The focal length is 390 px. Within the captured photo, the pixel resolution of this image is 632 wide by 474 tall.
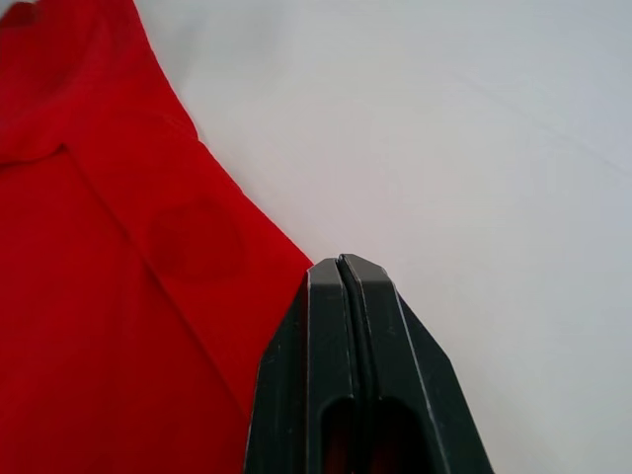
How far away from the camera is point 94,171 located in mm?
149

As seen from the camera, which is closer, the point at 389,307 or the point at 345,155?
the point at 389,307

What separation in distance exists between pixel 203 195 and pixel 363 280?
0.087 m

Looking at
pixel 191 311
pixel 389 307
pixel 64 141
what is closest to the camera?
pixel 389 307

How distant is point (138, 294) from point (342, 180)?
77 millimetres

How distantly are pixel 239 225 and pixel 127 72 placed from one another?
101mm

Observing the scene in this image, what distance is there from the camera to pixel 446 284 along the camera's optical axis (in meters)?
0.119

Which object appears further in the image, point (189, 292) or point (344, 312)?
point (189, 292)

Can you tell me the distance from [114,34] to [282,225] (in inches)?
5.49

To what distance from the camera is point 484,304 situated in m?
0.117

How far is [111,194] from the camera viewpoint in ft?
0.468

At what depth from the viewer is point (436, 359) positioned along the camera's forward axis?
0.200 ft

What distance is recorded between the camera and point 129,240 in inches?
5.17

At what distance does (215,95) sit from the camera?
150 millimetres

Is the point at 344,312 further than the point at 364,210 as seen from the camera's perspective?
No

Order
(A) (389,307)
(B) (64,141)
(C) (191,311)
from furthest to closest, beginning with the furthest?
(B) (64,141) → (C) (191,311) → (A) (389,307)

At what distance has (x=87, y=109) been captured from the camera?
0.550ft

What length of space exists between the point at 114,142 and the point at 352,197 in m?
0.100

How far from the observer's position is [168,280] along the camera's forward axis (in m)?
0.119

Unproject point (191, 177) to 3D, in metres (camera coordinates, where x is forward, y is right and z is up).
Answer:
(0.144, -0.047, 0.021)

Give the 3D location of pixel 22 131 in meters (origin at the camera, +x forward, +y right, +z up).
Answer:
(0.159, -0.122, 0.043)

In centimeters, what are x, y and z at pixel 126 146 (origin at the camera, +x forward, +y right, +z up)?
(15.4, -7.6, 3.5)

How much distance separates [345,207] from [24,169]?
0.133 metres
